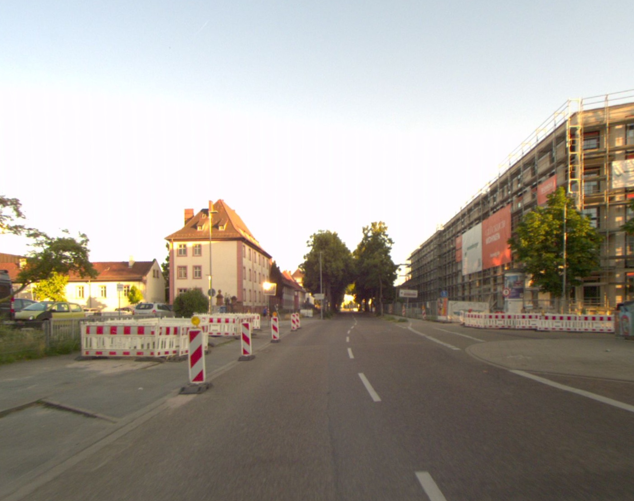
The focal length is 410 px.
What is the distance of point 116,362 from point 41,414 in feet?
21.5

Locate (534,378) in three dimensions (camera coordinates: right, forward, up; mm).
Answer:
(4739, 8604, -2772)

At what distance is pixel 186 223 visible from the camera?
2610 inches

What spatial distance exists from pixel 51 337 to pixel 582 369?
50.1 ft

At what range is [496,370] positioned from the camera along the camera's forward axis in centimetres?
965

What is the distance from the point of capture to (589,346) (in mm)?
15382

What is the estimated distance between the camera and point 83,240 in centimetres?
1533

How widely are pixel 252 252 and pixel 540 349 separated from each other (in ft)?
187

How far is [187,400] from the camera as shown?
735cm

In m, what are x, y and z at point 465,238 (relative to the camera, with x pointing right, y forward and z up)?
(21.38, 59.78, 1.43)

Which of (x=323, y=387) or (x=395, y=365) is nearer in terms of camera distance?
(x=323, y=387)

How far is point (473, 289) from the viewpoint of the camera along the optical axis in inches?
2337

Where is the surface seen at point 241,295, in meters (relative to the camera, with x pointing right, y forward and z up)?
(-11.00, 60.36, -6.72)

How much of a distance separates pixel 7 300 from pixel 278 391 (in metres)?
14.2

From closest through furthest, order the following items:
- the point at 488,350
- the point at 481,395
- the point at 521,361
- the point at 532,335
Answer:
the point at 481,395
the point at 521,361
the point at 488,350
the point at 532,335

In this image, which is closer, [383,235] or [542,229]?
[542,229]

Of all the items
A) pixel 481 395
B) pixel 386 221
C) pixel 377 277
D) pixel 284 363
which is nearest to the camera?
pixel 481 395

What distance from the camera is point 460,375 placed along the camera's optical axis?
9230 mm

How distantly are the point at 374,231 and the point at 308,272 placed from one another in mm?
14102

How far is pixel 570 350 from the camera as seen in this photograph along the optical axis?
546 inches

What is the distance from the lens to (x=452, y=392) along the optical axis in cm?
737

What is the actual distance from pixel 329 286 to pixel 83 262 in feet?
194

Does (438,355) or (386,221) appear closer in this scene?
(438,355)
